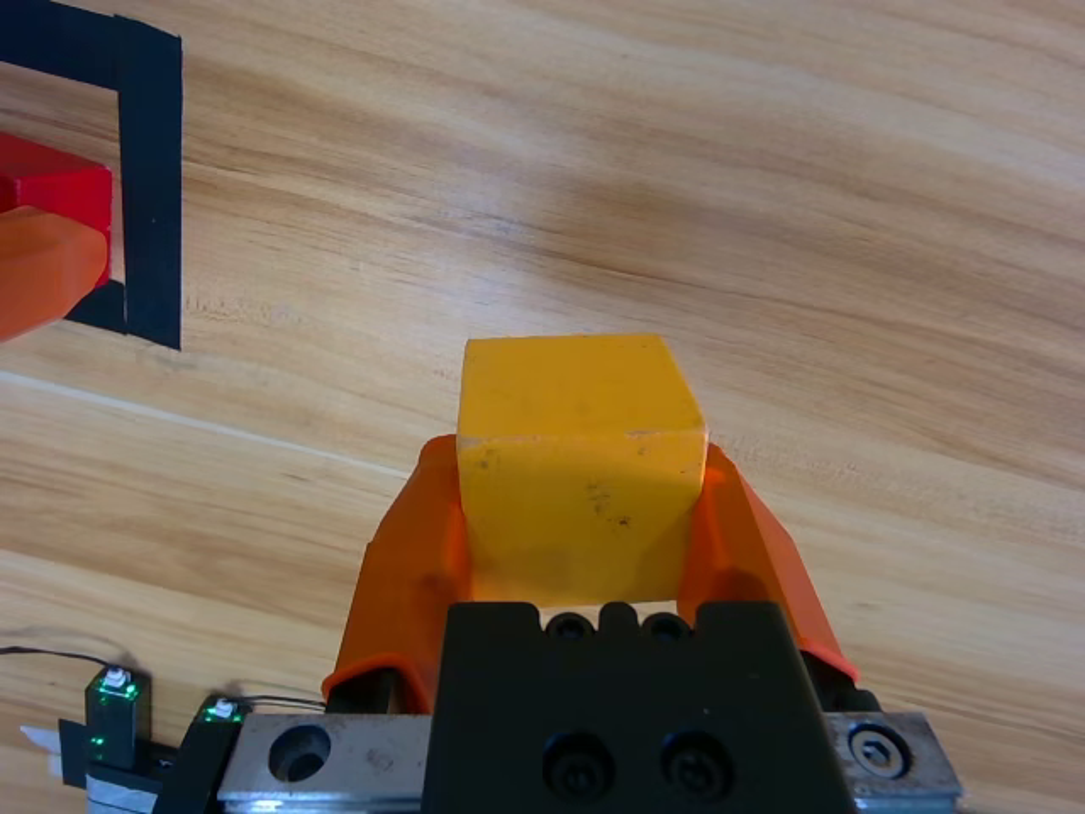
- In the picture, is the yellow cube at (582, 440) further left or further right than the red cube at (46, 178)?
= right
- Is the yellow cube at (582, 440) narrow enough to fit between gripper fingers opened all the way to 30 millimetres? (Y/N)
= N
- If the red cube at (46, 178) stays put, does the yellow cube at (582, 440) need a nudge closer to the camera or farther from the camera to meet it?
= farther
